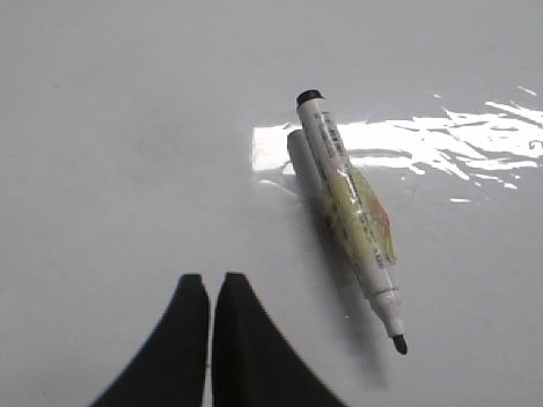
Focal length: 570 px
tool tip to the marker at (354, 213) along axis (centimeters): 13.8
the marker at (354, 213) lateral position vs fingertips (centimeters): right by 6.8
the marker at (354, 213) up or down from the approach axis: down
